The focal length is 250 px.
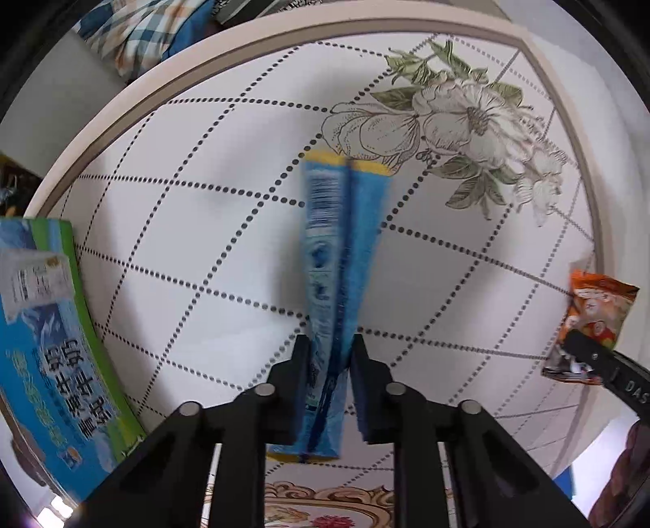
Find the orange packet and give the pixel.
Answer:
(593, 320)

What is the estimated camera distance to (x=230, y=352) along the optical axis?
12.0 cm

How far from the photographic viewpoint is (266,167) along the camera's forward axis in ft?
0.358

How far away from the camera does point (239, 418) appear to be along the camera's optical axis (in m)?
0.060

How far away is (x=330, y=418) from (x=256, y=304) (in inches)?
2.56

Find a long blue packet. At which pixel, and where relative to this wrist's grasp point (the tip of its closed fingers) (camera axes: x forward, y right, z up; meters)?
(343,252), offset (-0.035, 0.007, 0.044)

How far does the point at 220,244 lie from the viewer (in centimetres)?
11.3

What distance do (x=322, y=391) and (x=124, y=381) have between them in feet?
0.482

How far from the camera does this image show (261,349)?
0.120 m

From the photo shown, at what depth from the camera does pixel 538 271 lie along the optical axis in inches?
4.60

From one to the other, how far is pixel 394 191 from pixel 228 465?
123 mm

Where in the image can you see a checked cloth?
(142,32)

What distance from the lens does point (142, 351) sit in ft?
0.394

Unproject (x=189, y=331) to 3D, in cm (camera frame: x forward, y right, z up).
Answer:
(11.8, -7.5, -3.0)

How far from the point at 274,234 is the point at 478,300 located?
4.42 inches

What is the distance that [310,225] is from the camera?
3.77 inches

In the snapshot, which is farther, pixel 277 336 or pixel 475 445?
pixel 277 336

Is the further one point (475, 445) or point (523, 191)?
point (523, 191)

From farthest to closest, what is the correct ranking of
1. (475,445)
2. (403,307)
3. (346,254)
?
(403,307), (346,254), (475,445)

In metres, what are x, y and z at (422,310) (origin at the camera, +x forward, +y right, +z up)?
(0.118, 0.048, -0.017)

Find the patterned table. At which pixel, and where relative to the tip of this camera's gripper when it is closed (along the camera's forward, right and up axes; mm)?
(162,227), offset (-19, -89, 61)
